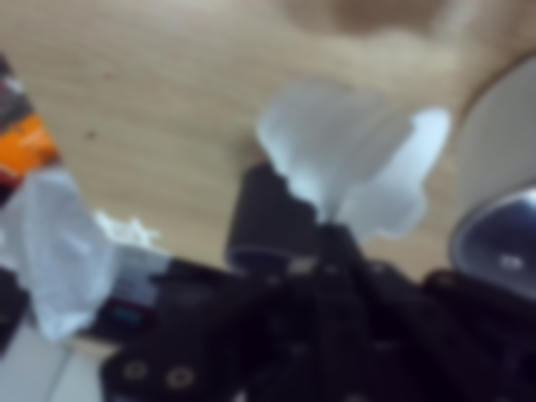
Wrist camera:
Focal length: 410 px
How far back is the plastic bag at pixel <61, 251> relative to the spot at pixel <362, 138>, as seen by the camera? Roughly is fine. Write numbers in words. Twenty-two inches.
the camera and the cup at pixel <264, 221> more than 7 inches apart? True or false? True.
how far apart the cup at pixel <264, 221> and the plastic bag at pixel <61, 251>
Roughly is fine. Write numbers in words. Twenty-one inches.
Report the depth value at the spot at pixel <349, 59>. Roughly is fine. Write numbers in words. Ten inches.
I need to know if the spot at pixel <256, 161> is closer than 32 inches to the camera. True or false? True.
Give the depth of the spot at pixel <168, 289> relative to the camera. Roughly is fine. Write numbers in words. Fifty-two inches.
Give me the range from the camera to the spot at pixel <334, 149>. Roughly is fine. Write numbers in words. Six inches.
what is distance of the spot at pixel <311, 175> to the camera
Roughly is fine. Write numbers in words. Six inches.
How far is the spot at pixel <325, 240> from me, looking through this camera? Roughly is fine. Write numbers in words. Six inches.
